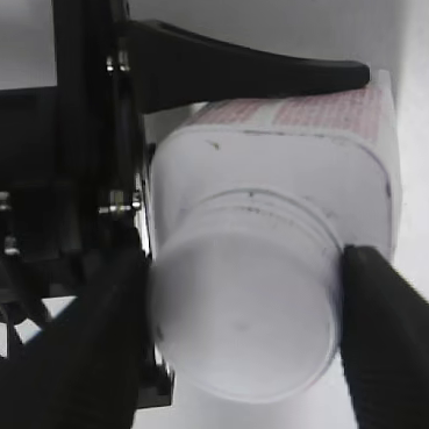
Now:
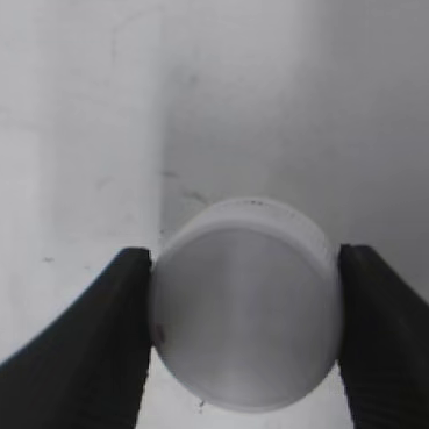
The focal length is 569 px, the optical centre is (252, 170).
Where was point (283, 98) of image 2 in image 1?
out of view
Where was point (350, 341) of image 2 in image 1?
on the gripper
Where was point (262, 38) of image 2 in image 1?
out of view
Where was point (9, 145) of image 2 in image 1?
out of view
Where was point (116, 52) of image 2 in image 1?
out of view
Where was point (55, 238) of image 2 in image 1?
out of view
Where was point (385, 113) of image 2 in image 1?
out of view
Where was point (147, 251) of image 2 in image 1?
on the gripper
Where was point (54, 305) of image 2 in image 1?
out of view
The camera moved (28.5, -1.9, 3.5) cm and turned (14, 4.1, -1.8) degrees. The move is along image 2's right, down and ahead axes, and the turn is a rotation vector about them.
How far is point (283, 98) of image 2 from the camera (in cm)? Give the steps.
Same point in image 1: out of view, so can't triangulate
Estimated depth ~ 11.8 cm
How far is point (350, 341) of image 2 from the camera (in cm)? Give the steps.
Same point in image 1: it moves with the camera, so can't triangulate
Estimated depth ~ 10.9 cm
